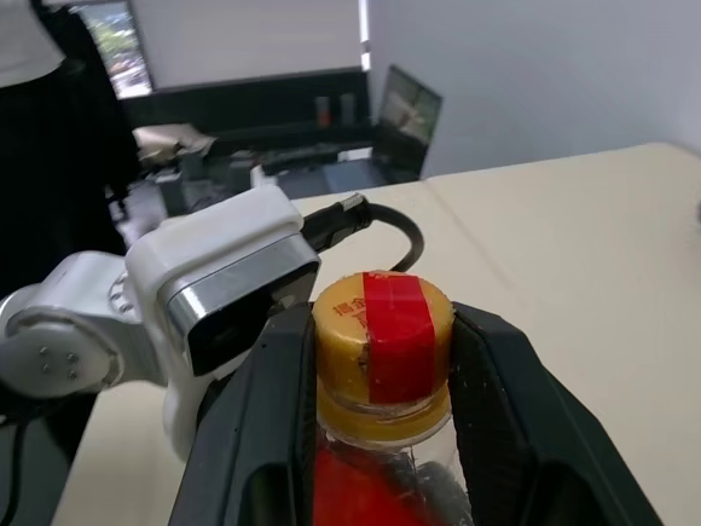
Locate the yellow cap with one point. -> (382, 341)
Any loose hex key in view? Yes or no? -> no
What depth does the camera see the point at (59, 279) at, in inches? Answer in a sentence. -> Measured from the camera, the point at (59, 279) is 8.5in away.
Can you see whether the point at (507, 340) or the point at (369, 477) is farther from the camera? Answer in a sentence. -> Between the point at (507, 340) and the point at (369, 477), the greater distance from the camera belongs to the point at (369, 477).
